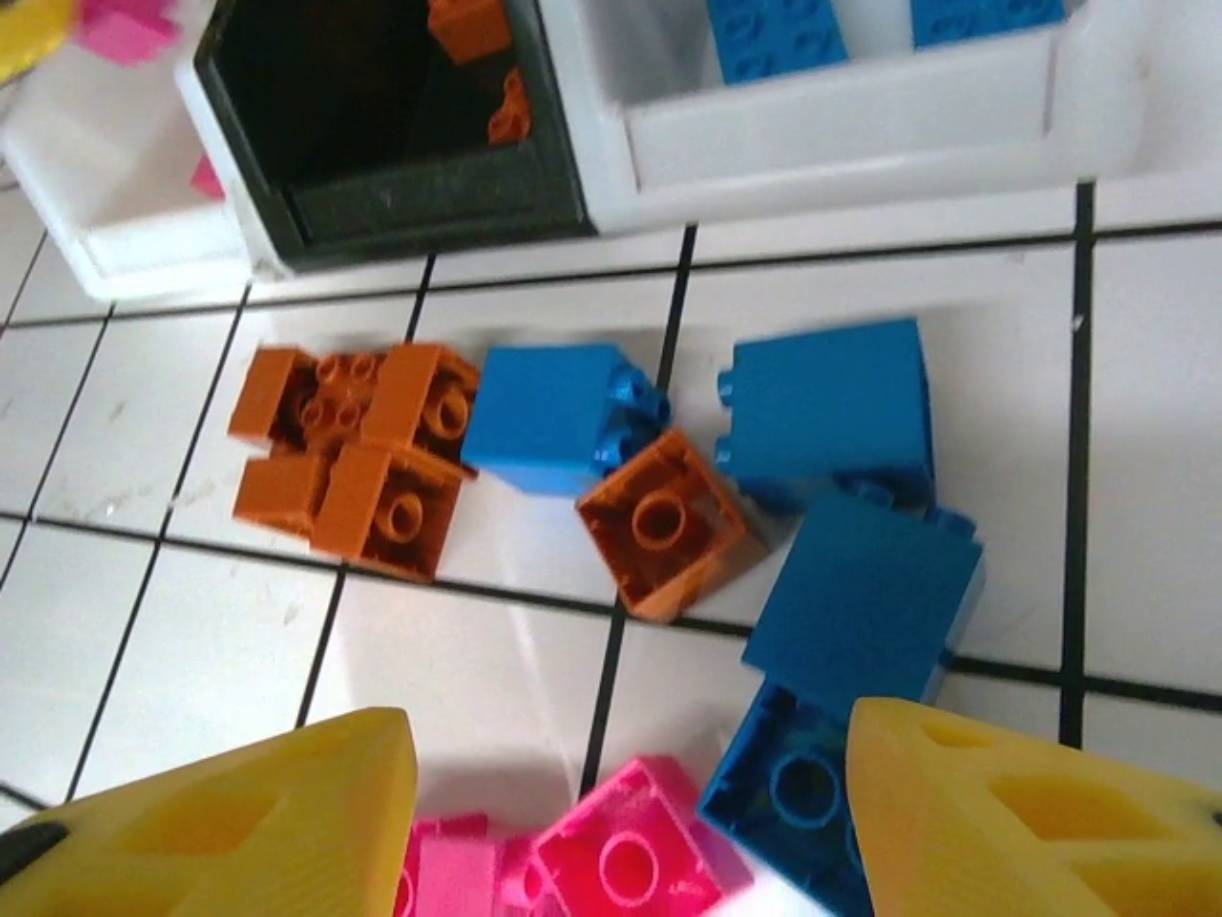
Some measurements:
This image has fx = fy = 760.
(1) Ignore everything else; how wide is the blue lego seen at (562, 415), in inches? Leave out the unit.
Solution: 2.0
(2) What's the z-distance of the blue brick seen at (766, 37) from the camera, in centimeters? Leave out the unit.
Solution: 20.3
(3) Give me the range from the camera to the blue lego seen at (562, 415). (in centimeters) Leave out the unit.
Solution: 18.2
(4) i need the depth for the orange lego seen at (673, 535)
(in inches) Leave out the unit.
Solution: 6.7
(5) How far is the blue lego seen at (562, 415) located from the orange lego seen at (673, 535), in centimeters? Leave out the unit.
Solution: 4.0
